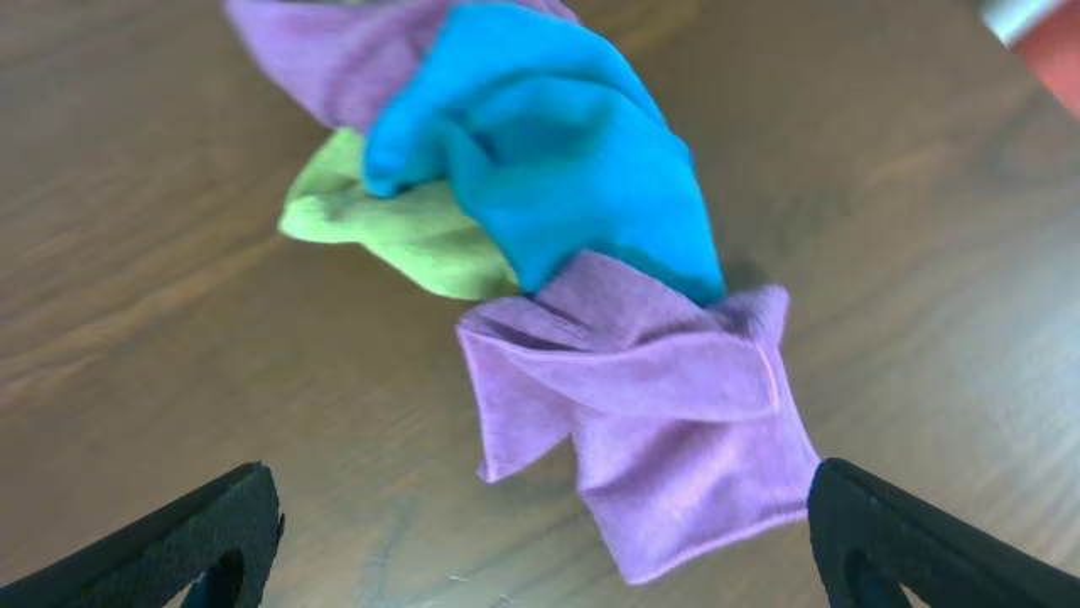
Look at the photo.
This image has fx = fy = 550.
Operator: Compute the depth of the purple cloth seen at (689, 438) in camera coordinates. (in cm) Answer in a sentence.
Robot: The purple cloth seen at (689, 438) sits 31.8 cm from the camera.
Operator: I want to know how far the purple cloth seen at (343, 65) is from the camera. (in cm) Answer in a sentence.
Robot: The depth of the purple cloth seen at (343, 65) is 32.9 cm.
